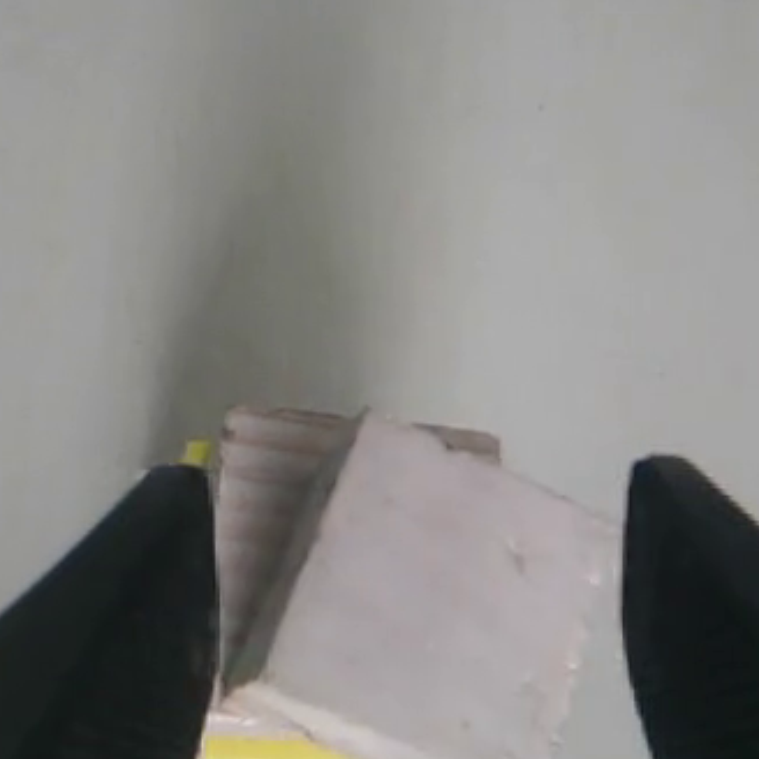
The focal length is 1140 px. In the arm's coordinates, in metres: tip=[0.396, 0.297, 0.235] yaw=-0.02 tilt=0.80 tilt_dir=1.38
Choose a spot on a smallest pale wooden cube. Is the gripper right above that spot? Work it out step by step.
Smallest pale wooden cube: pixel (417, 632)
Where the gripper would land: (365, 587)
Offset right in the image: about 0.007 m
Offset up in the image: about -0.006 m
Image right, in the arm's axes = (cos(yaw), sin(yaw)) = (cos(-0.02), sin(-0.02)) = (1.000, -0.020)
Image up, in the arm's axes = (-sin(yaw), cos(yaw)) = (0.020, 1.000)
Move = offset right * image right + offset up * image up = 0.007 * (1.000, -0.020) + (-0.006) * (0.020, 1.000) = (0.007, -0.006) m
Target = tip + move = (0.396, 0.297) + (0.007, -0.006) = (0.403, 0.291) m
Distance to move = sqrt(0.007^2 + (-0.006)^2) = 0.009 m
Lined up (within 0.02 m)? 0.009 < 0.02, so yes
